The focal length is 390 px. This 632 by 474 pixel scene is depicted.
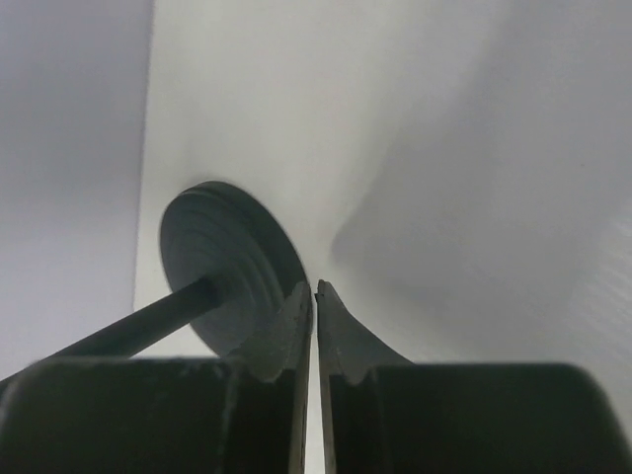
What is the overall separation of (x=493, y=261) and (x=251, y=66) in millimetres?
119

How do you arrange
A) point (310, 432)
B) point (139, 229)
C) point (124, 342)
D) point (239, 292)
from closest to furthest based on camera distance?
1. point (310, 432)
2. point (124, 342)
3. point (239, 292)
4. point (139, 229)

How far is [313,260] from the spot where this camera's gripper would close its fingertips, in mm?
28

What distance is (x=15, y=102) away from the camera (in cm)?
17.0

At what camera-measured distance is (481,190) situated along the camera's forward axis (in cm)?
11.7

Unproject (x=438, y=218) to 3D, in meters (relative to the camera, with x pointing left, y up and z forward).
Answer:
(-0.041, 0.008, 0.129)

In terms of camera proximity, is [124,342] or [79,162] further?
[79,162]

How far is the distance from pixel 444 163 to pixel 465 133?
1.1 centimetres

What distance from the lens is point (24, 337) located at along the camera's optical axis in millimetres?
268

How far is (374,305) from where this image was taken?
6.36 inches

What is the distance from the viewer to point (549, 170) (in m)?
0.103

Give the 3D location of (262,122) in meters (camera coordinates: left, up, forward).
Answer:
(0.024, 0.051, 0.165)

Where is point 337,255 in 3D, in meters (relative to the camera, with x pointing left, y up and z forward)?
(-0.009, -0.006, 0.165)

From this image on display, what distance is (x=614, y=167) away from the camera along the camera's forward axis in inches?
3.71

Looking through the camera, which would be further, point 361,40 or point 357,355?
point 361,40

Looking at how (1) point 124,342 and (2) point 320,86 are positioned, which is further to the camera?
(1) point 124,342

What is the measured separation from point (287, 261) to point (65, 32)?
13.9cm

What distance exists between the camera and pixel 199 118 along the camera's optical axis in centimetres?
19.0

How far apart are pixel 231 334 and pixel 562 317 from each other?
166 mm

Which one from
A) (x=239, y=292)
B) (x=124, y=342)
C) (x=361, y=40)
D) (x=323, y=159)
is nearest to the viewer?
(x=361, y=40)

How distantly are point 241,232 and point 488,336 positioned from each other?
114 mm

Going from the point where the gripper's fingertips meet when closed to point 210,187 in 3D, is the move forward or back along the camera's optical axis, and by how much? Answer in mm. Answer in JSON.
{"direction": "forward", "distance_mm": 48}

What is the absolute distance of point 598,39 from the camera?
0.288 feet

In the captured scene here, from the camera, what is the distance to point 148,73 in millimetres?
204

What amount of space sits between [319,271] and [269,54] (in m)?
0.092

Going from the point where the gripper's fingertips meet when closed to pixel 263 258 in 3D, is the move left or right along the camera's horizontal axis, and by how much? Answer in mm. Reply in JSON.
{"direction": "left", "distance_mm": 24}

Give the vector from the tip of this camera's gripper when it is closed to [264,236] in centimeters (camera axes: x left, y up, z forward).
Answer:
(2.3, 2.0, 3.0)
